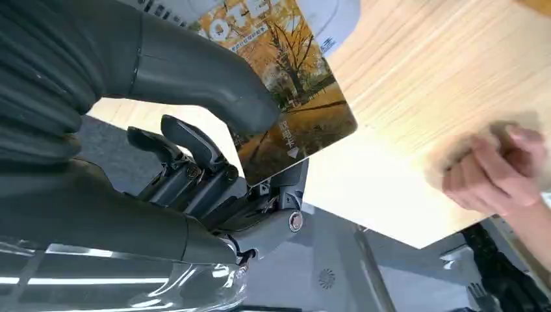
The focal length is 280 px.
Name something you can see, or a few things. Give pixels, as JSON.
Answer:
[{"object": "card", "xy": [286, 91]}]

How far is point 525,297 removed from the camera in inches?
57.23

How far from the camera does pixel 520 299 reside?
1459mm

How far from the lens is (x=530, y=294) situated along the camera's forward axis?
1.452 meters

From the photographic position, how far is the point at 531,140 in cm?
31.6

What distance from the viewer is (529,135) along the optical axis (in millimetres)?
316
